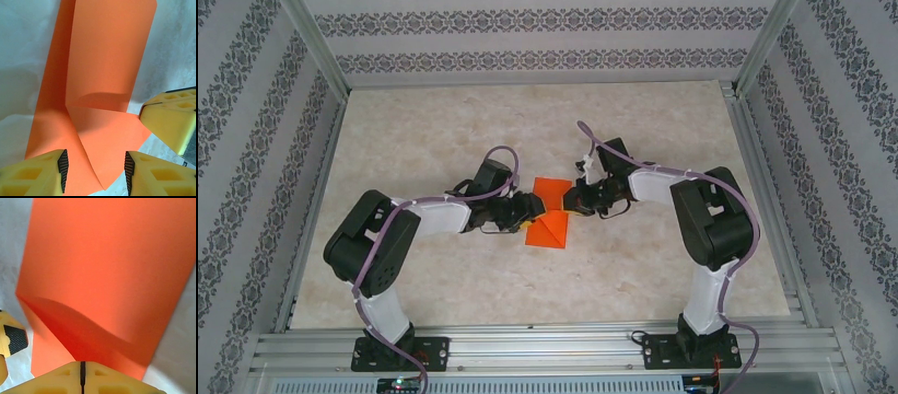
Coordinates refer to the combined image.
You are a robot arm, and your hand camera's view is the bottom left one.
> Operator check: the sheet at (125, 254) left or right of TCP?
Right
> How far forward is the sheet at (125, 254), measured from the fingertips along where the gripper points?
0.023 metres
